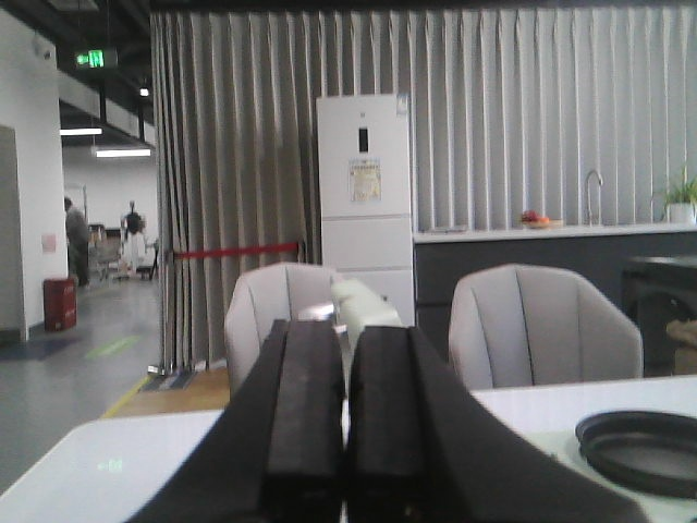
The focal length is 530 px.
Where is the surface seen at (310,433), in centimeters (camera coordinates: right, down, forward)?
(-0.6, 2.9, 7.9)

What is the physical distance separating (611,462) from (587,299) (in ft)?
3.243

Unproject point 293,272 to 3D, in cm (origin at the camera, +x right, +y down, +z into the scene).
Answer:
(-19.2, 12.3, 182.5)

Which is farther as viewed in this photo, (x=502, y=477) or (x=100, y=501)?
(x=100, y=501)

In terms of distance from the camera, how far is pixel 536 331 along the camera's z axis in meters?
1.428

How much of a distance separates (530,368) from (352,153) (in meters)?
2.203

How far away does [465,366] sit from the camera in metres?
1.305

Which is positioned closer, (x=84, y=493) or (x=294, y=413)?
(x=294, y=413)

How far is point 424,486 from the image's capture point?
0.250 feet

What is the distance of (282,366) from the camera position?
0.096m

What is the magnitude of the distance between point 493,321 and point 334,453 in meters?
1.407

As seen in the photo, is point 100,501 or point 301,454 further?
point 100,501

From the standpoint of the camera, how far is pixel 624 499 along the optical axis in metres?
0.065

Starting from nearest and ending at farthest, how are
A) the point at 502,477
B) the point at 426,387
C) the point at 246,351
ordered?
the point at 502,477
the point at 426,387
the point at 246,351

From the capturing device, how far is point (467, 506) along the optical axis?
65mm

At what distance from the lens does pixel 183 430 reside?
0.797m

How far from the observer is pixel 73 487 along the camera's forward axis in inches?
24.63

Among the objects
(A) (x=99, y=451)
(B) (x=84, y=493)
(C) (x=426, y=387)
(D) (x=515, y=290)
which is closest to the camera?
(C) (x=426, y=387)

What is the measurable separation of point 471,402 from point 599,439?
1.904ft

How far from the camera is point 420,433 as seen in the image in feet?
0.276

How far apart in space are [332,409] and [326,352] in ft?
0.053

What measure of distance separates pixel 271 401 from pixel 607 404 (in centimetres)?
89.8

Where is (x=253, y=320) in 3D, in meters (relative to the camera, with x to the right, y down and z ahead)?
(-0.304, 0.265, 1.689)
